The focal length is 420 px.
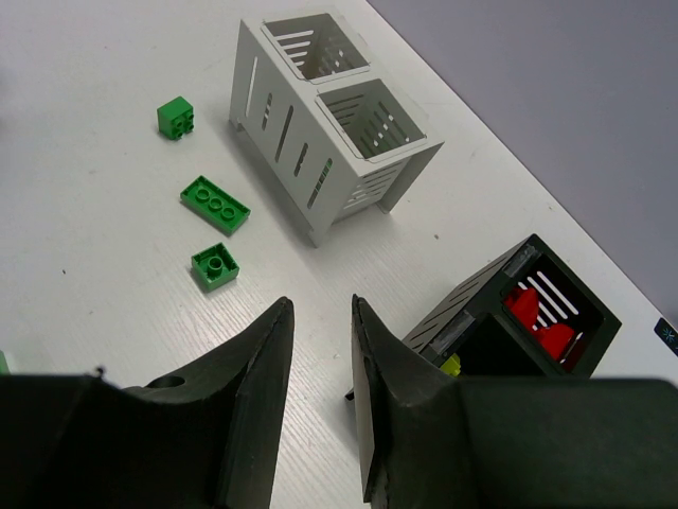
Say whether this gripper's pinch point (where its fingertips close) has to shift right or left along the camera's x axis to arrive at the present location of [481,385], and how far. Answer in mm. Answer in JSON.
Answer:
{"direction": "right", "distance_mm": 18}

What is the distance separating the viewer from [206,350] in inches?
14.43

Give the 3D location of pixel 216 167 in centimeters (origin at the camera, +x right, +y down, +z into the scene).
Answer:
(-13.3, -10.1, 44.9)

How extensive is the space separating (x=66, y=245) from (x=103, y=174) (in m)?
0.08

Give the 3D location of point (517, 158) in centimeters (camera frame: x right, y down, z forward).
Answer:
(26.3, -15.0, 60.8)

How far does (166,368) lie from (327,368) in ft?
0.47

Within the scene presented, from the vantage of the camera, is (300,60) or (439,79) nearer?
(300,60)

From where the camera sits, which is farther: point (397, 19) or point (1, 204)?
point (397, 19)

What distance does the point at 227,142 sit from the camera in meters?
0.47

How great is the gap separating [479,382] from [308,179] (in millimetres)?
373

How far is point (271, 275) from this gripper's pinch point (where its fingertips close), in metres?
0.27

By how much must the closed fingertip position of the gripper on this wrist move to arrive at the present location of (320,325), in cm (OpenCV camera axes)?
(-1.2, 4.7, 26.0)

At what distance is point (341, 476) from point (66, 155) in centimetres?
39.9

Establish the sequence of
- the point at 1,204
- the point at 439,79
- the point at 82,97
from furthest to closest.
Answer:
1. the point at 439,79
2. the point at 82,97
3. the point at 1,204

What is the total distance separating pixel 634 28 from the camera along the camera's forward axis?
438mm

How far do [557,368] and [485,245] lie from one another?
0.23 metres

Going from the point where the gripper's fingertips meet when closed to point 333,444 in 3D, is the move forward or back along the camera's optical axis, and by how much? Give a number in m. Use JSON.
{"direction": "forward", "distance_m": 0.216}

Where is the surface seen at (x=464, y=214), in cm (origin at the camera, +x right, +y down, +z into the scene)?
(16.0, -5.9, 53.0)

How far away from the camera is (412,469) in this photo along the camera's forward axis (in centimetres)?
5.0

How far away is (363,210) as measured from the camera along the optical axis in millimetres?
483

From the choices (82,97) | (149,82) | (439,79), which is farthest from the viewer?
(439,79)

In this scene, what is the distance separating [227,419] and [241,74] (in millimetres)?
416

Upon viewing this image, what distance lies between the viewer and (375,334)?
0.350 feet

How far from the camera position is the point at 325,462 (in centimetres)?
35.7

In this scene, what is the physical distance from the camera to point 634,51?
44.7 centimetres

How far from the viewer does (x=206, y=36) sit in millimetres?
525
